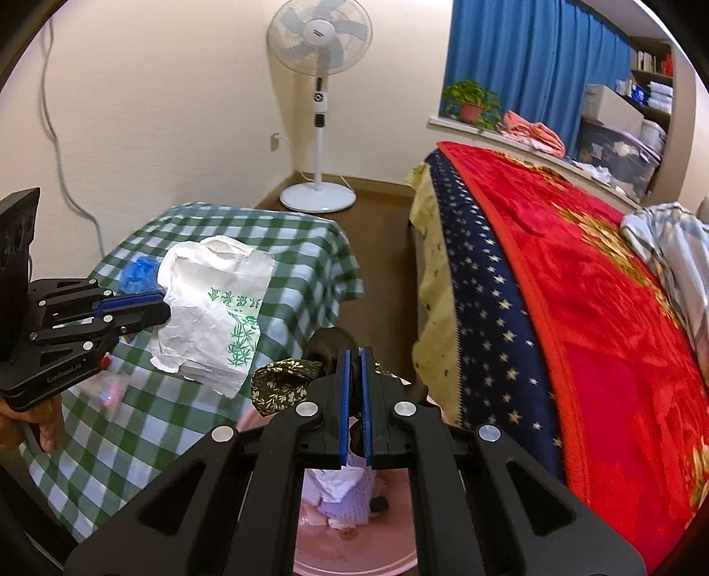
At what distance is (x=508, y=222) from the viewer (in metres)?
0.35

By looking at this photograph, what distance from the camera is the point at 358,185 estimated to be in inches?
58.89

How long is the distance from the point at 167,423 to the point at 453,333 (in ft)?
1.21

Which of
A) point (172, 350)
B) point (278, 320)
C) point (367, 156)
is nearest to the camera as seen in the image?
point (172, 350)

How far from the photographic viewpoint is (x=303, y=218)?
528mm

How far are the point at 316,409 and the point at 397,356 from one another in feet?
2.33

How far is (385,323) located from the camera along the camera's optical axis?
854 millimetres

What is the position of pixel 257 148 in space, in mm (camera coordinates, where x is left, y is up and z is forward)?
(419, 620, 1012)

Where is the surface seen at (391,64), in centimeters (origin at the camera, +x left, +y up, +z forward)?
(-18.5, 114.4, 100.7)

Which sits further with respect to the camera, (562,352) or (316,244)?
(316,244)

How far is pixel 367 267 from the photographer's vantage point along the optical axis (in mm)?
1042

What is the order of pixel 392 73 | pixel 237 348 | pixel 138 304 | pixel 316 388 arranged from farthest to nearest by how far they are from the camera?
pixel 392 73 > pixel 237 348 > pixel 138 304 > pixel 316 388

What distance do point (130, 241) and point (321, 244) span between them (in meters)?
0.45

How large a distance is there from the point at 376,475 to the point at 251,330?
14.16 inches

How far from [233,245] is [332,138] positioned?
54.60 inches

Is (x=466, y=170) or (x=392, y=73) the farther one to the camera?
(x=392, y=73)

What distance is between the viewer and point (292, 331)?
358mm

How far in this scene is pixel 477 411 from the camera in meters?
0.23

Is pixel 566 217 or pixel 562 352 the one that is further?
pixel 566 217

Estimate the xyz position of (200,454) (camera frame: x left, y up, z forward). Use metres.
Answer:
(0.041, -0.044, 0.054)

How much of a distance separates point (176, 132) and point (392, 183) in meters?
1.20

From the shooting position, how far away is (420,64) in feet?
3.23

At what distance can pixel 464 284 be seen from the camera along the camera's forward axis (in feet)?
1.14
